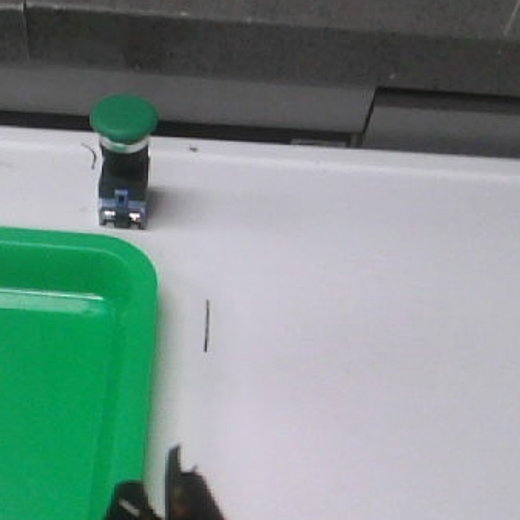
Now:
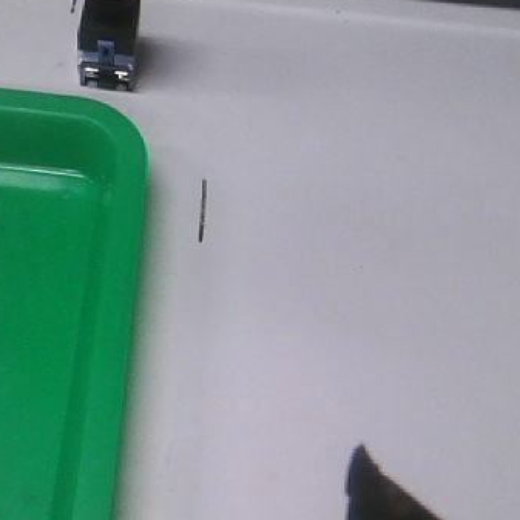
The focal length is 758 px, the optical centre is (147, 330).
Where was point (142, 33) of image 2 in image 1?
[152, 183]
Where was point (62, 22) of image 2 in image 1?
[84, 176]
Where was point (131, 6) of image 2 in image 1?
[143, 163]
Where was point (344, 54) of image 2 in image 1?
[324, 196]
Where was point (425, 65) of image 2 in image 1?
[394, 204]
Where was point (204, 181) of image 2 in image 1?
[207, 301]
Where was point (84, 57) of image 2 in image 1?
[103, 203]
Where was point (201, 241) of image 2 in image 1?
[206, 352]
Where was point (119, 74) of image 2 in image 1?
[133, 216]
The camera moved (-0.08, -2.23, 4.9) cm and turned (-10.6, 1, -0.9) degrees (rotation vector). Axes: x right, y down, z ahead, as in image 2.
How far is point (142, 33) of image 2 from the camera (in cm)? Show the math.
Match in image 1: (152, 183)
Lens distortion: small
Without the rotation = (152, 183) rotated by (10.6, -1, 0.9) degrees = (142, 30)
Shift in y = 30 - 33 = -3 px, too small to triangulate
Depth ≈ 43.2 cm
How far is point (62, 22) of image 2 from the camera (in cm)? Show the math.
Match in image 1: (84, 176)
Lens distortion: small
Without the rotation = (84, 176) rotated by (10.6, -1, 0.9) degrees = (70, 21)
Shift in x = 70 - 62 = 8 px, too small to triangulate
Depth ≈ 43.2 cm
